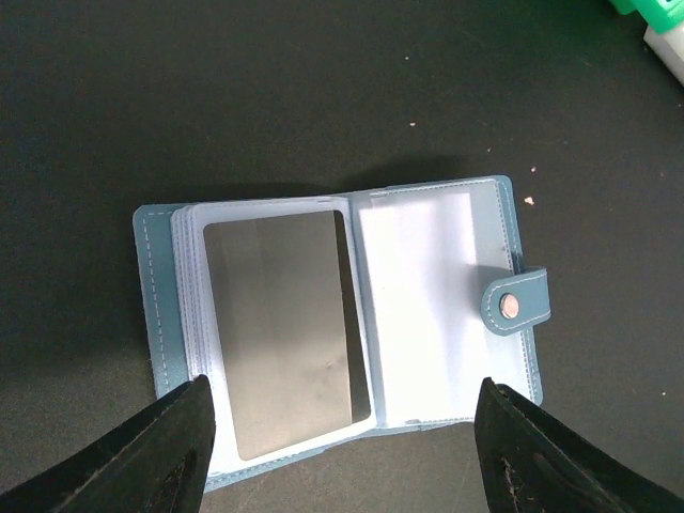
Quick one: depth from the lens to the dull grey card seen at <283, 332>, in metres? 0.158m
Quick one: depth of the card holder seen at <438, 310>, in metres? 0.173m
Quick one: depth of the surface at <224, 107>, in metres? 0.168m
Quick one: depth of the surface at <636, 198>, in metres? 0.268m
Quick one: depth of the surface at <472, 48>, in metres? 0.220m
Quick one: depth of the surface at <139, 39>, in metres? 0.157m
